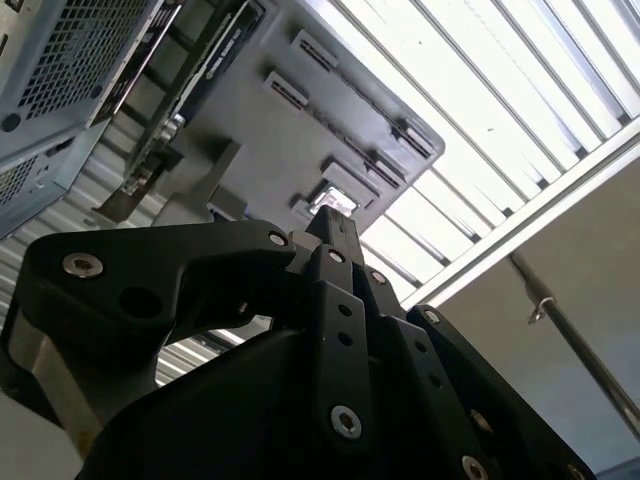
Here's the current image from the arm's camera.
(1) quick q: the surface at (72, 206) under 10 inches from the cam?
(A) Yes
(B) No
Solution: (B)
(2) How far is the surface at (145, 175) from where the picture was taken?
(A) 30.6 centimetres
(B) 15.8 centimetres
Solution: (A)
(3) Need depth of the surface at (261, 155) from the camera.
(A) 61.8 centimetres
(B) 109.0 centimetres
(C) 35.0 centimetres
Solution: (C)
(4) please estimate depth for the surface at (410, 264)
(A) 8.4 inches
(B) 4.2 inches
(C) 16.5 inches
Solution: (C)
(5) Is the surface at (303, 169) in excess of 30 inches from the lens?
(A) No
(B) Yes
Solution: (A)
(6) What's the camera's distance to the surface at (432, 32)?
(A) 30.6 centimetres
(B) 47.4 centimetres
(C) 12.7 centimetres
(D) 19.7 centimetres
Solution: (A)
